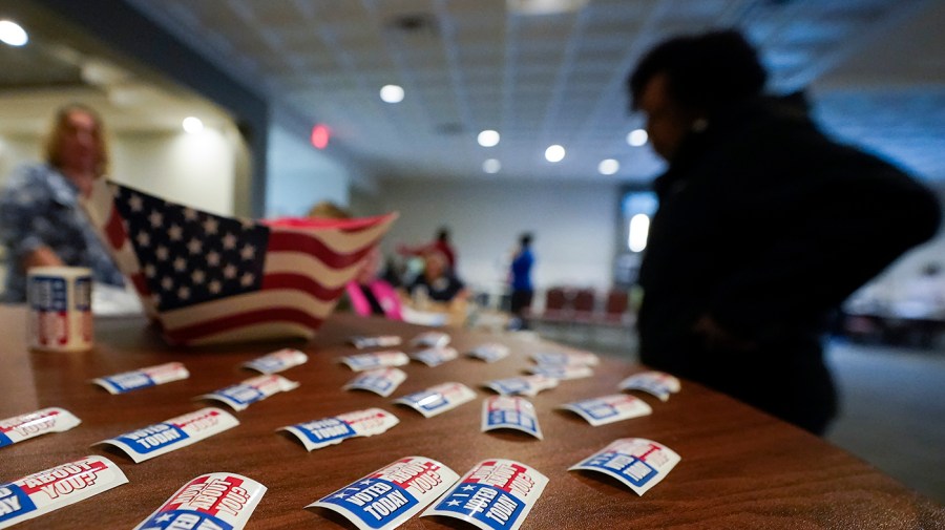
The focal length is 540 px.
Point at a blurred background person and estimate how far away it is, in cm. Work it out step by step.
Position in the image: (757, 227)
Endpoints: (719, 32), (798, 425)
Apparent size = √((798 − 719)² + (425 − 32)²) = 401 px
True size ≈ 95.1 cm
Distance from the camera = focal length × true size / apparent size = 540 × 95.1 / 401 = 128.1 cm
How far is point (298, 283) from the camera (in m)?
1.121
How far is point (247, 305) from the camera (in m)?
1.079
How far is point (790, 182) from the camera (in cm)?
123.4
